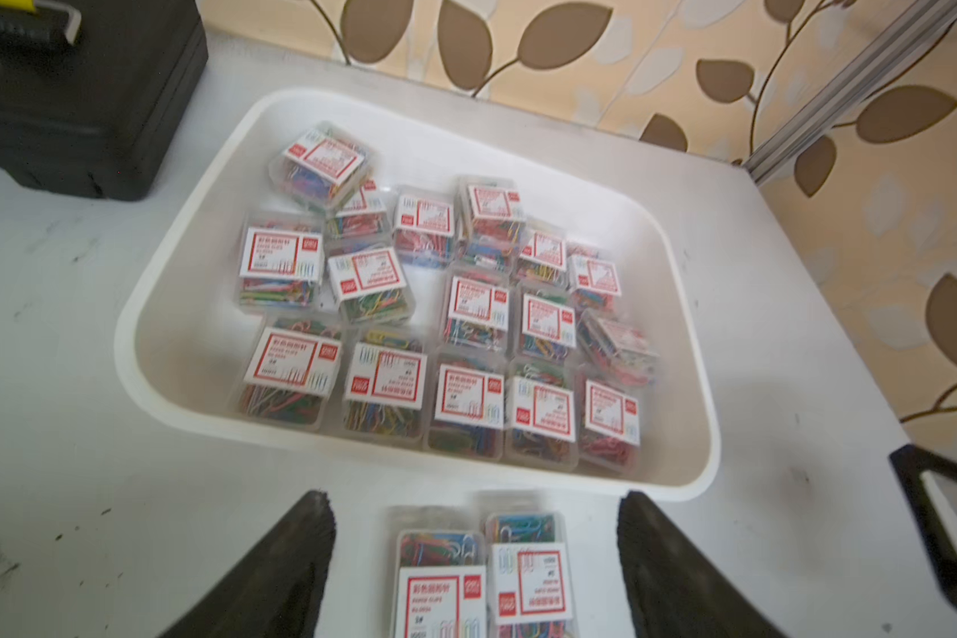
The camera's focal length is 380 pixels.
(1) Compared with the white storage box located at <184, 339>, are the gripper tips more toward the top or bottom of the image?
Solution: The gripper tips are nearer the bottom of the image than the white storage box located at <184, 339>.
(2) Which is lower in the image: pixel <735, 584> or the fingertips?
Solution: Pixel <735, 584> is lower in the image.
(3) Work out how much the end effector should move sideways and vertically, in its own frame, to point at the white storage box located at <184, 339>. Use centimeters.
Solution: You'd move 16.8 cm to the left and 3.1 cm down.
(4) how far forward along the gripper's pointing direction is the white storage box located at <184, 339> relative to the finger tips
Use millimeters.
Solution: I'd say 123 mm.
